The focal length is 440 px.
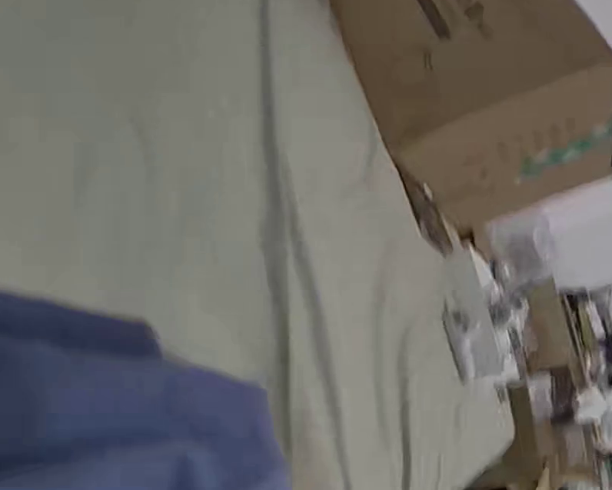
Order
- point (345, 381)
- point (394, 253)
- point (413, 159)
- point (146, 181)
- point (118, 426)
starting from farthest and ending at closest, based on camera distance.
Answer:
point (413, 159)
point (394, 253)
point (345, 381)
point (146, 181)
point (118, 426)

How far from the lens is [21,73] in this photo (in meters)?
0.211

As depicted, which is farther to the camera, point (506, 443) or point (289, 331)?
point (506, 443)

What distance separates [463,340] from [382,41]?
2.200 ft

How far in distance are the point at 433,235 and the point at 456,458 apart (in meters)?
0.511

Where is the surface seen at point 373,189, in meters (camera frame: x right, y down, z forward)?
(0.102, -0.087, 0.670)

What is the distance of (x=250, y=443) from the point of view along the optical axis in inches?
9.36

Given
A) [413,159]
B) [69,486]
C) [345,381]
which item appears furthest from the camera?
[413,159]

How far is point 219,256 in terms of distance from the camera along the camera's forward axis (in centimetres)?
29.7

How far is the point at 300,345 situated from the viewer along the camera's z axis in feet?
1.092

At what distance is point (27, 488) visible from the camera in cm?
12.0

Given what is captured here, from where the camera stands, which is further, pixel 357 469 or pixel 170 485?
pixel 357 469

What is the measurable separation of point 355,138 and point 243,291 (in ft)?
1.521

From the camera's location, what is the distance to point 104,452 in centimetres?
15.8

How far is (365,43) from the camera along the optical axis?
0.958 metres

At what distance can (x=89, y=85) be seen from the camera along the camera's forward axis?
0.834 ft

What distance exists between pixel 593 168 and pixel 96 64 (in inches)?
44.27

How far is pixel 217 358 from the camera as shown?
0.842 ft

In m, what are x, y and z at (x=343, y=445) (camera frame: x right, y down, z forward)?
(0.032, 0.162, 0.329)

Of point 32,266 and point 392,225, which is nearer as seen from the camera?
point 32,266

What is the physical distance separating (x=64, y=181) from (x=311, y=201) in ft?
0.917

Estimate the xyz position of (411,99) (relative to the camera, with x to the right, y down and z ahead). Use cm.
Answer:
(21.2, -30.2, 85.9)

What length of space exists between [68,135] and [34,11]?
106 mm
